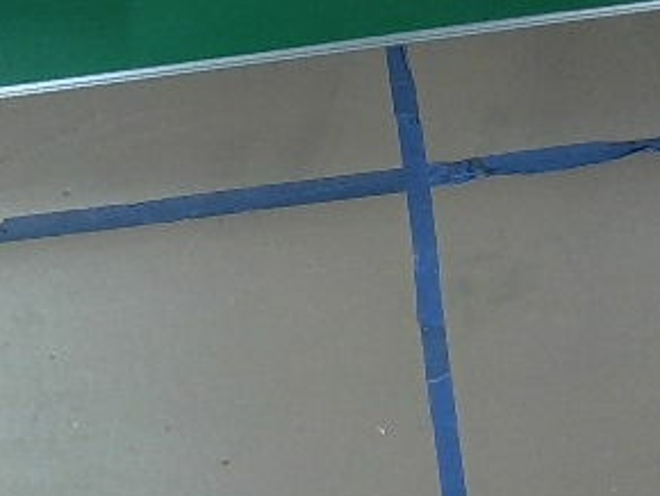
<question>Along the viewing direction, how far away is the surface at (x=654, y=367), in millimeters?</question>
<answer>461 mm.</answer>
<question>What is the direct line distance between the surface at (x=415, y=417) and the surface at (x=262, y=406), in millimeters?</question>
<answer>64 mm.</answer>
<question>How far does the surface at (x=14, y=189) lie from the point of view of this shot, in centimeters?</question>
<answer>43.7 cm.</answer>
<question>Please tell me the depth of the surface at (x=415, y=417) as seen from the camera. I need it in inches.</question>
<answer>17.9 in.</answer>
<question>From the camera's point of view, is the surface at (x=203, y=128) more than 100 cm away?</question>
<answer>No.</answer>
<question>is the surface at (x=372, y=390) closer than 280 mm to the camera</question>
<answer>No.</answer>
